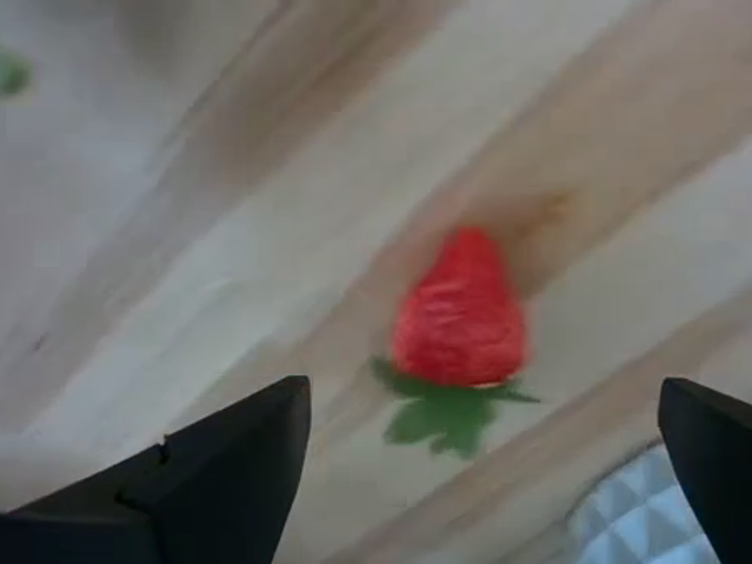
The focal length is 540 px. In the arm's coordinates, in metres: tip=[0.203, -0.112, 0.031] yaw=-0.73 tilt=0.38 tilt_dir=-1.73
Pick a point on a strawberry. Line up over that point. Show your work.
Strawberry: at (462, 312)
Going straight down, the gripper lands at: (478, 374)
Error right in the image ≈ -0.001 m
Error up in the image ≈ 0.012 m
Image right, in the arm's axes = (cos(yaw), sin(yaw)) = (cos(-0.73), sin(-0.73)) = (0.745, -0.667)
Image up, in the arm's axes = (-sin(yaw), cos(yaw)) = (0.667, 0.745)
Move = error right × image right + error up × image up = -0.001 × (0.745, -0.667) + 0.012 × (0.667, 0.745) = (0.007, 0.010) m
New position = tip + move = (0.203, -0.112) + (0.007, 0.010) = (0.210, -0.102) m
Distance to move = √(0.007² + 0.010²) = 0.012 m
Already lined up (within 0.02 m)? 0.012 < 0.02, so yes
